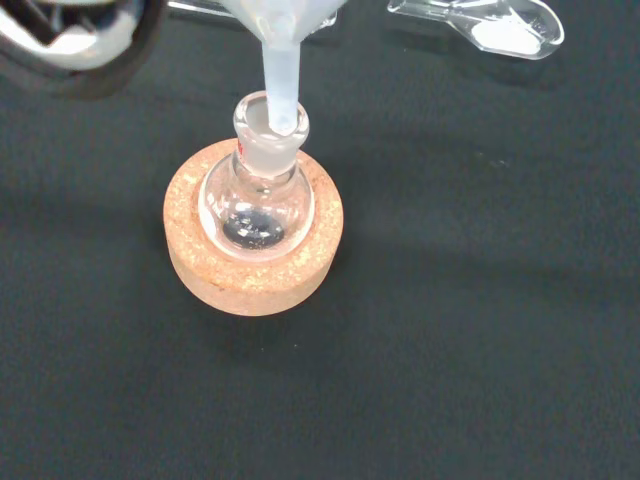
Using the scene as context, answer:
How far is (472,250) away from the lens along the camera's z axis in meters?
0.309

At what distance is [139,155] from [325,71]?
0.375 feet

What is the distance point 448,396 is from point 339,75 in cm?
18.4

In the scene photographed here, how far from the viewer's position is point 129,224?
286 mm

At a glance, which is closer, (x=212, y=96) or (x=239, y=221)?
(x=239, y=221)

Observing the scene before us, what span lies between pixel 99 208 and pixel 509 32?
258mm

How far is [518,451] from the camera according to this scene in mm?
268

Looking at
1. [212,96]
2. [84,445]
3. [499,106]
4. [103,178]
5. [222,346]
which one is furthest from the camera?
[499,106]

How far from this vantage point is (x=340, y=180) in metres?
0.315

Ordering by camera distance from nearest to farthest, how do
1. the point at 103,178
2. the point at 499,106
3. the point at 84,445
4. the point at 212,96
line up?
the point at 84,445 → the point at 103,178 → the point at 212,96 → the point at 499,106

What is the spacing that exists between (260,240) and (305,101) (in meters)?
0.111

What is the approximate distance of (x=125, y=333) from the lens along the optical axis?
0.866ft

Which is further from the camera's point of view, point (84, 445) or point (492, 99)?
point (492, 99)

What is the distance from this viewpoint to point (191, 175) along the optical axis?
10.45 inches

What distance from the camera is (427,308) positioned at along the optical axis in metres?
0.291

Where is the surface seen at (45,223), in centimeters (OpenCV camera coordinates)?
(-12.6, -0.8, 28.0)

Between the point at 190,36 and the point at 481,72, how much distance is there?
0.169m

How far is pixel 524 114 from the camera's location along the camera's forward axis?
35.4 centimetres

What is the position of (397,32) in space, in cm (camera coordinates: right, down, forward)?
(4.4, -12.4, 36.6)

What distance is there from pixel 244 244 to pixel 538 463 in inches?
6.24

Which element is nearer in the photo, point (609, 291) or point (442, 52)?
point (609, 291)

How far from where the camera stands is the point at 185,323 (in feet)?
0.885

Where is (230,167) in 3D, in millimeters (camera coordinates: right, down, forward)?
(-37, -30, 246)
